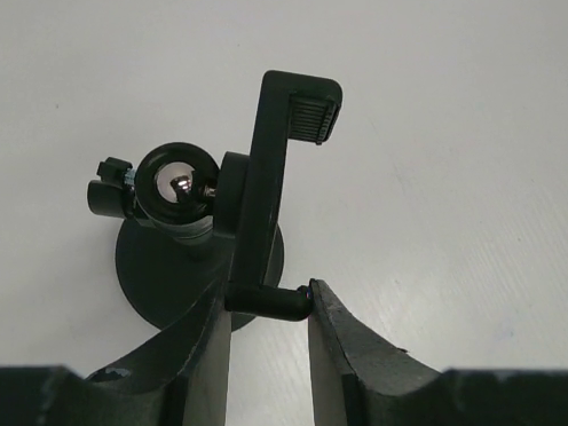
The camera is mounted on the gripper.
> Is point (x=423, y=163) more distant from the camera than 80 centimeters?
No.
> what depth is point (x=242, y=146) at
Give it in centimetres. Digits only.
33.3
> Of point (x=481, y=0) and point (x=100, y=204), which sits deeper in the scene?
point (x=481, y=0)
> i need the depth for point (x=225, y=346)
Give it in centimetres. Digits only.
10.8
